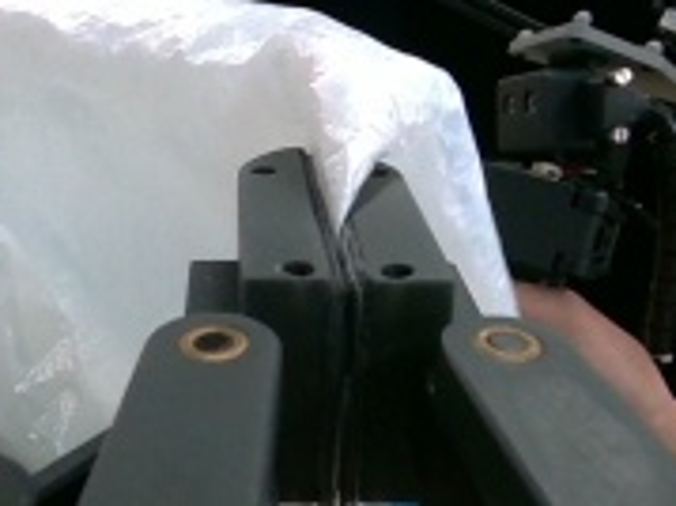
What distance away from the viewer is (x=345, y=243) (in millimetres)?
101

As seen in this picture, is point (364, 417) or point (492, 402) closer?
point (492, 402)

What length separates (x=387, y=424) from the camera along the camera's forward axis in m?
0.09

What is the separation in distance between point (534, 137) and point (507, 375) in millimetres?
232

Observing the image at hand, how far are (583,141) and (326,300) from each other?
21.7 centimetres

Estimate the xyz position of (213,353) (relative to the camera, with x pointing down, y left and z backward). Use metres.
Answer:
(0.009, 0.011, -0.073)

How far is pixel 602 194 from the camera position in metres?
0.29

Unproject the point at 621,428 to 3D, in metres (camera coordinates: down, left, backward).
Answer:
(0.014, -0.023, -0.070)

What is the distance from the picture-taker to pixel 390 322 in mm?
91

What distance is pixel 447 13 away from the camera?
1.29 meters

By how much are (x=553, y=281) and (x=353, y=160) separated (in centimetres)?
18.0

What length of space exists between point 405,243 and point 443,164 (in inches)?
2.64

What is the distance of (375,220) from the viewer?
0.11m

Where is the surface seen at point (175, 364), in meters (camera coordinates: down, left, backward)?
(0.010, 0.014, -0.070)

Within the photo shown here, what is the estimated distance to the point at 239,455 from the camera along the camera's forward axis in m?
0.06

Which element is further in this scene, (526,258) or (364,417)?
(526,258)

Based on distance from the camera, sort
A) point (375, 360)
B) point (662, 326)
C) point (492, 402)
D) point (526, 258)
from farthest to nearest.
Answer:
point (662, 326)
point (526, 258)
point (375, 360)
point (492, 402)

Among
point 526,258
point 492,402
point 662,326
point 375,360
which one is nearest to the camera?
point 492,402

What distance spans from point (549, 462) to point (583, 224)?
9.06 inches

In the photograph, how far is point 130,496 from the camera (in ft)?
0.19

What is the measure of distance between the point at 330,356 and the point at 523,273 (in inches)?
8.30

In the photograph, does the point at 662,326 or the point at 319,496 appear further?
the point at 662,326

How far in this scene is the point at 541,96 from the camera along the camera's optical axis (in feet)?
0.95
